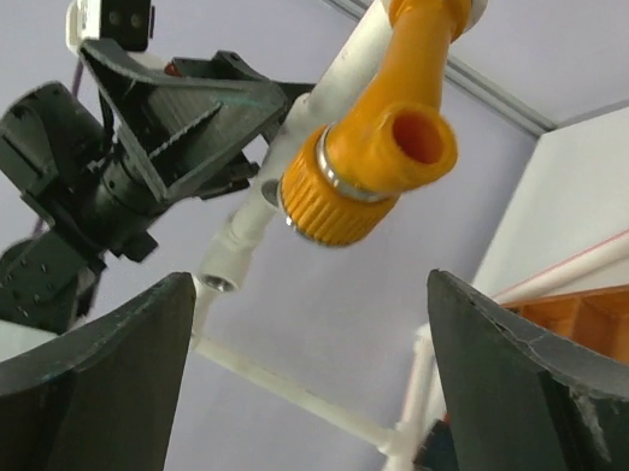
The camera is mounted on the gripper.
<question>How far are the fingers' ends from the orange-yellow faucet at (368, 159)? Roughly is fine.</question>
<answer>43 millimeters</answer>
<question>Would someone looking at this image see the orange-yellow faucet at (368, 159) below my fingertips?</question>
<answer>no</answer>
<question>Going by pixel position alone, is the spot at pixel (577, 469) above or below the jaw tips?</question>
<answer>below</answer>
